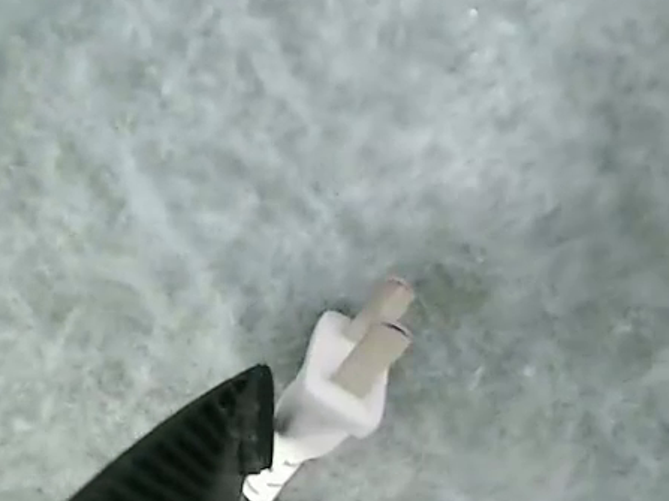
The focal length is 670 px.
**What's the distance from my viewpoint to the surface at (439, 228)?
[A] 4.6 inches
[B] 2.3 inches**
A

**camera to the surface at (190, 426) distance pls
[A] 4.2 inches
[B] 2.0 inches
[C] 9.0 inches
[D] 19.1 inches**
A

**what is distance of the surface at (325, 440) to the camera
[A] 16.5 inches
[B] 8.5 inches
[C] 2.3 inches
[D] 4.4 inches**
D

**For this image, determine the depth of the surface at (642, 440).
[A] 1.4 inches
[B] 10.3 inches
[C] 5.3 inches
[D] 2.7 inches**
C

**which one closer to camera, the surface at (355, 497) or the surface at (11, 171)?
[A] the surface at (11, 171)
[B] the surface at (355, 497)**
A

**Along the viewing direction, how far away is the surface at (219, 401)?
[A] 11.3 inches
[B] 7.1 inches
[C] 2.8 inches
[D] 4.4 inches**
D

